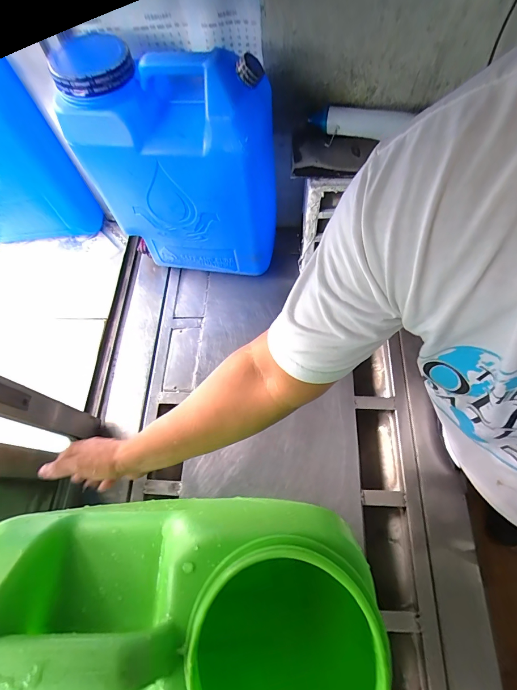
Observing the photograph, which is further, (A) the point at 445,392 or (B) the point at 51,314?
(B) the point at 51,314

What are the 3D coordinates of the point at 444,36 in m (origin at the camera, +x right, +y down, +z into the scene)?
(0.293, -0.485, 0.530)

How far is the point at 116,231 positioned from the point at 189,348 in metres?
0.438

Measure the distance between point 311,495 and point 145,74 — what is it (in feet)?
2.453

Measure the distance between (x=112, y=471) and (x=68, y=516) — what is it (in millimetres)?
144

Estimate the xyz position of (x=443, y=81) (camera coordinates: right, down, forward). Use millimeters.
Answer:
(321, -457, 585)

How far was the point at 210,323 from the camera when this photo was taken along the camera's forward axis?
0.791m

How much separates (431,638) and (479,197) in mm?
655

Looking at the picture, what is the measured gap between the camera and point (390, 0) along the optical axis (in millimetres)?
488

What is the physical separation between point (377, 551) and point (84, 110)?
890 mm

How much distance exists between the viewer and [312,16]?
48.7 cm

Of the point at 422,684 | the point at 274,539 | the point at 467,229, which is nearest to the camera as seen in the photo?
the point at 467,229

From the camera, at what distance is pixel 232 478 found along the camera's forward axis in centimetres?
63.7

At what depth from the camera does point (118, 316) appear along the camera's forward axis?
842 mm

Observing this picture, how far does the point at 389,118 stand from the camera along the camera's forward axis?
2.033ft

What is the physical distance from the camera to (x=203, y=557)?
0.245 m

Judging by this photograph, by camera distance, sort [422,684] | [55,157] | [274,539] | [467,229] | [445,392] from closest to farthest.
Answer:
[467,229]
[274,539]
[445,392]
[422,684]
[55,157]

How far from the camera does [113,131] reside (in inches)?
20.89

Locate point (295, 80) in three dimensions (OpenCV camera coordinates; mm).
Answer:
(65, -466, 593)

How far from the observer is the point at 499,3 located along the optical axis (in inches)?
18.95

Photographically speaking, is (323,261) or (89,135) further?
(89,135)

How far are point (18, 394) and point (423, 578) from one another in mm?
702
